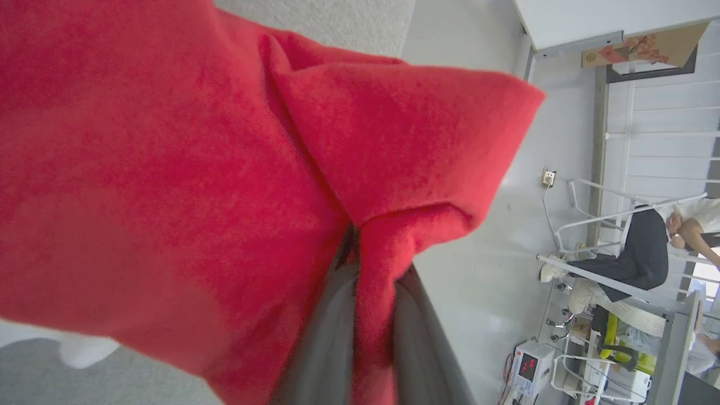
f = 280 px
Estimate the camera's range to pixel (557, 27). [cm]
Its depth is about 98.2cm.

